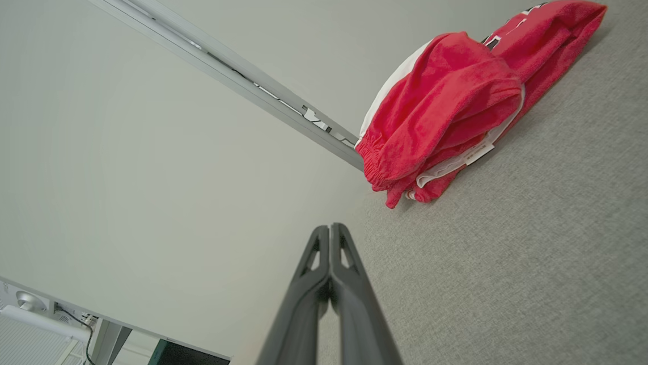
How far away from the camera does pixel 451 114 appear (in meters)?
0.210

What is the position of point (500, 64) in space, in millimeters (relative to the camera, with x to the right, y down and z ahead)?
(131, -87, 202)

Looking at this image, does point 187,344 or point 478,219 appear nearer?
point 478,219

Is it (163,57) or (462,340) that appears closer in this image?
(462,340)

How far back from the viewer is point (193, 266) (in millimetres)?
840

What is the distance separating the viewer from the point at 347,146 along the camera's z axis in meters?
0.699

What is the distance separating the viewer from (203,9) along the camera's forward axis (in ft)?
1.878

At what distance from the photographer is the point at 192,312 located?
91.7 cm

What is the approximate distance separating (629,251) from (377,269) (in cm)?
19.3

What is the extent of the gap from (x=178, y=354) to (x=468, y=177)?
165.4 cm

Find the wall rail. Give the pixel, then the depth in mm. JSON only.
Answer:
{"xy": [214, 54], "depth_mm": 615}

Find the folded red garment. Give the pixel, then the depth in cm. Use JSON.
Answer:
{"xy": [452, 101], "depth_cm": 21.2}

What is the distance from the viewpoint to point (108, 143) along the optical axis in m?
0.677

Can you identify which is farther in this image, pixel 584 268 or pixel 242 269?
pixel 242 269

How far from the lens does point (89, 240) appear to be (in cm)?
79.1

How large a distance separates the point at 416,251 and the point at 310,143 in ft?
1.594

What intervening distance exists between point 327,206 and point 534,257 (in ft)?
2.036

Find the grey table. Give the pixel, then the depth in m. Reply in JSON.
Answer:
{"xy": [532, 276], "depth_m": 0.155}

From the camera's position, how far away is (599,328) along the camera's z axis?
0.119m

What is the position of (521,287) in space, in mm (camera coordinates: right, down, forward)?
(115, 61, 157)
